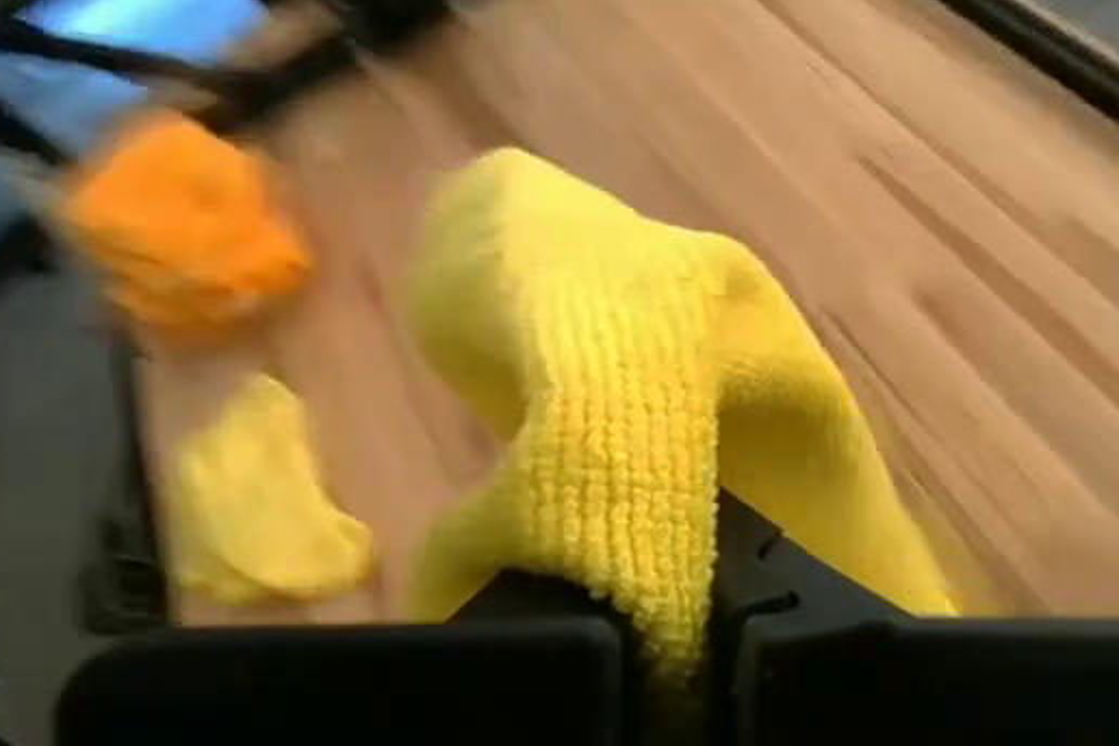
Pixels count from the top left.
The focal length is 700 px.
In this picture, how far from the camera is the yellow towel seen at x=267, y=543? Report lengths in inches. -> 18.5 in from the camera.
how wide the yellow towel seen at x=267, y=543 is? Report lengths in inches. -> Probably around 4.7 in.
